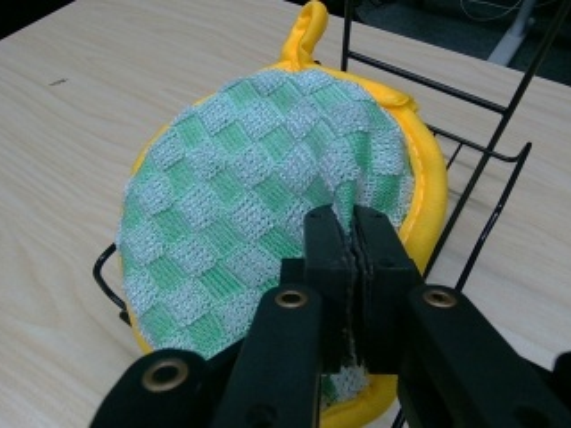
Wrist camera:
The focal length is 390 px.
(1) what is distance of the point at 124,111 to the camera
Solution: 32.7 cm.
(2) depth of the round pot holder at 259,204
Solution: 11.6 cm.
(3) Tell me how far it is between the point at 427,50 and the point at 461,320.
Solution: 34.5 cm.
